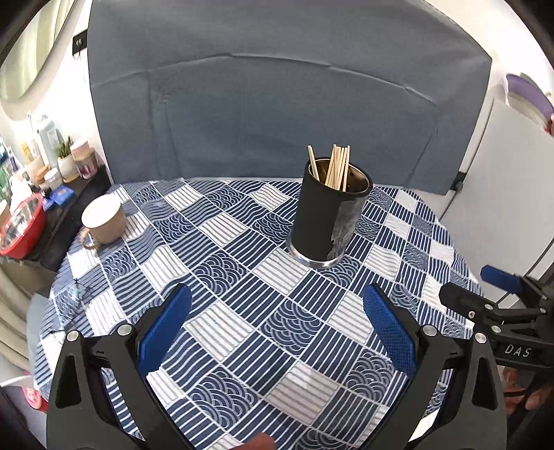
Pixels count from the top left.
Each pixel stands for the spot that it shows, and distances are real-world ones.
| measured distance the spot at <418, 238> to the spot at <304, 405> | 18.4 in |
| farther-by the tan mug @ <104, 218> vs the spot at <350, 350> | 2.0 in |
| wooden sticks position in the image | <338, 168> |
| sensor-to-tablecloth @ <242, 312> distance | 12.0 in |
